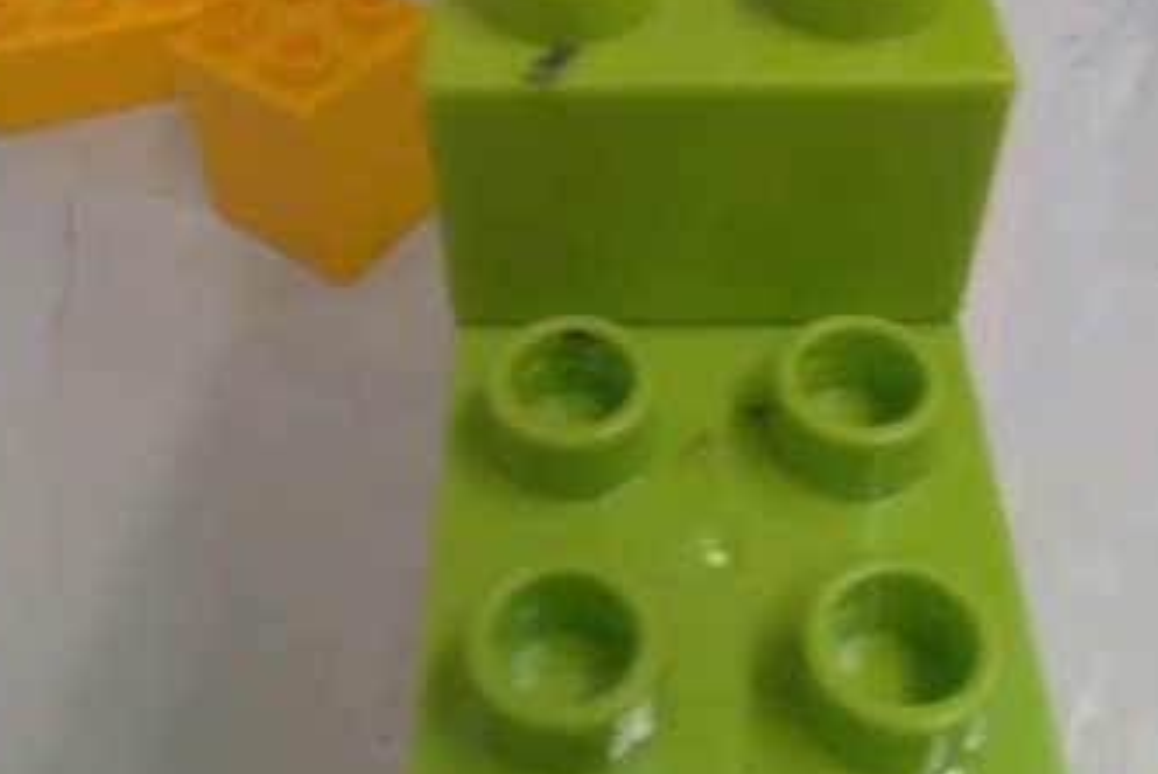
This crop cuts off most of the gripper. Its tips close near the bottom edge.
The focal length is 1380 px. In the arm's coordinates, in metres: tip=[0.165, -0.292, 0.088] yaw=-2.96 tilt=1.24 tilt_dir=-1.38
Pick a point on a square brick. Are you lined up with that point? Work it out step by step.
Square brick: at (715, 64)
Spot straight below the gripper: (591, 769)
Offset right in the picture ≈ 0.010 m
Offset up in the picture ≈ 0.029 m
Picture right, in the arm's axes = (cos(yaw), sin(yaw)) = (cos(-2.96), sin(-2.96)) = (-0.984, -0.181)
Picture up, in the arm's axes = (-sin(yaw), cos(yaw)) = (0.181, -0.984)
Move = offset right · picture right + offset up · picture up = 0.010 · (-0.984, -0.181) + 0.029 · (0.181, -0.984) = (-0.005, -0.030) m
New position = tip + move = (0.165, -0.292) + (-0.005, -0.030) = (0.160, -0.322) m
Length of the move = √((-0.005)² + (-0.030)²) = 0.030 m
Lined up (within 0.02 m)? 0.030 ≥ 0.02, so no
